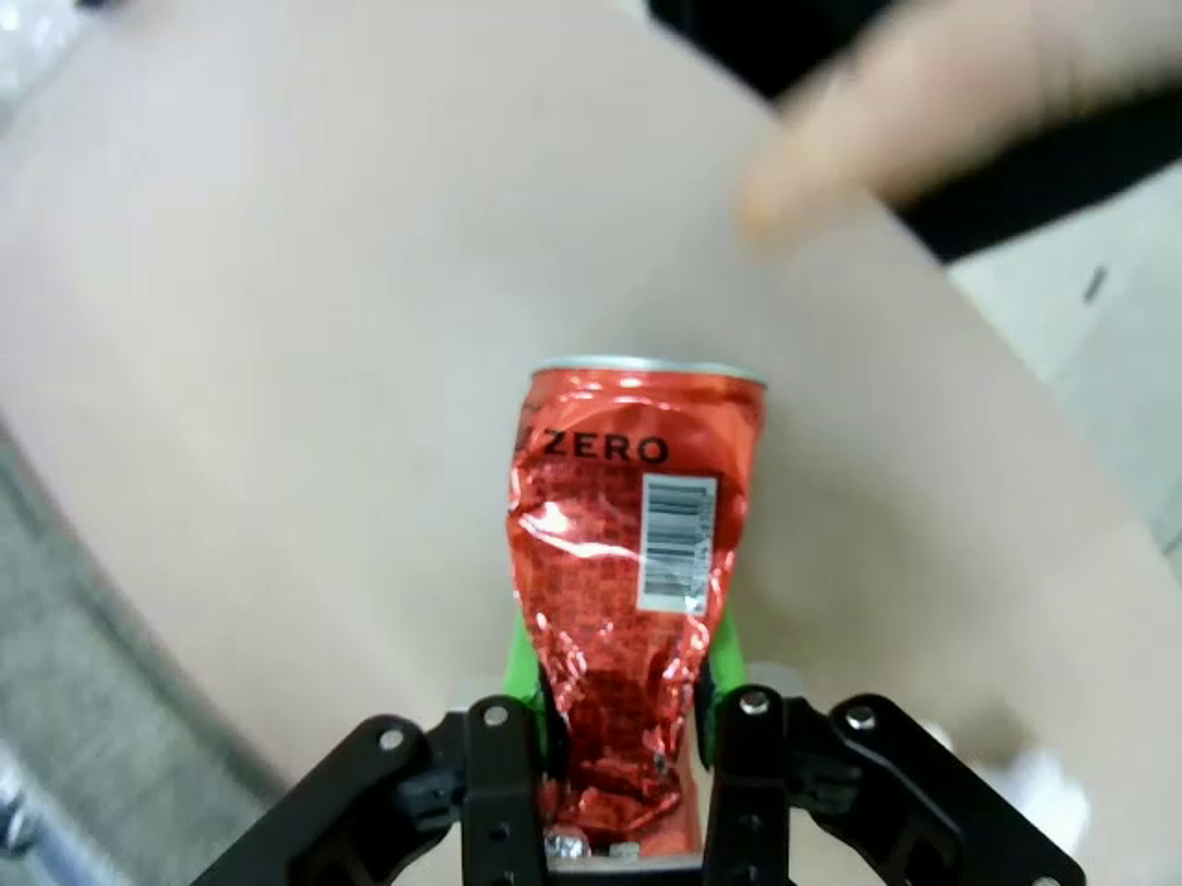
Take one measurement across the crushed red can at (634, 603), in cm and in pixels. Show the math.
Physical size ≈ 3.6 cm
Endpoints: (516, 586), (719, 616)
Size in the image = √((719 − 516)² + (616 − 586)²) = 205 px
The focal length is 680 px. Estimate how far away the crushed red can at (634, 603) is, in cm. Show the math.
Distance = focal length × physical size / size in the image = 680 × 3.6 / 205 = 11.9 cm
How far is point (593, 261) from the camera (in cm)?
18.4
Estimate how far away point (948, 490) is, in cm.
17.4
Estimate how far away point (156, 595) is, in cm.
20.7
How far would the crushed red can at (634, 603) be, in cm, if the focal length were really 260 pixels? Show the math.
Distance = focal length × physical size / size in the image = 260 × 3.6 / 205 = 4.6 cm
